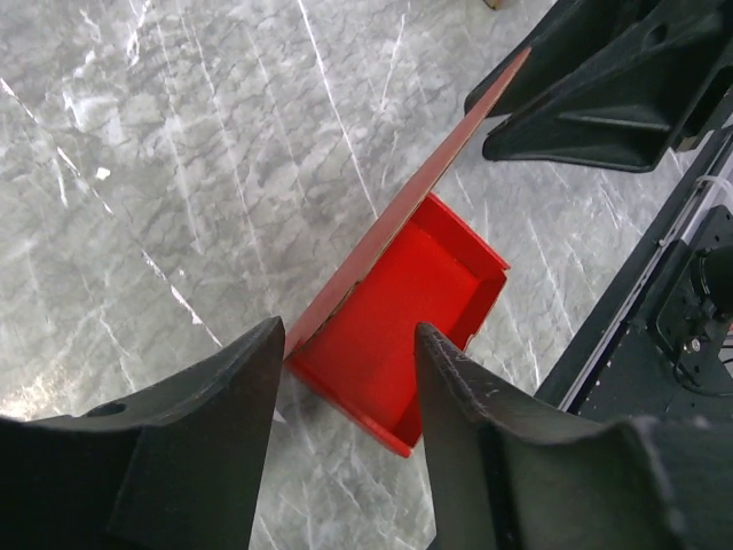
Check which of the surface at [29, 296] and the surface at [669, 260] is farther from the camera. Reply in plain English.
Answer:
The surface at [669, 260], by depth.
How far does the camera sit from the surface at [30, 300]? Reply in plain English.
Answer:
It's roughly 0.192 meters from the lens.
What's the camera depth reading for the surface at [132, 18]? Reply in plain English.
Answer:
0.244 meters.
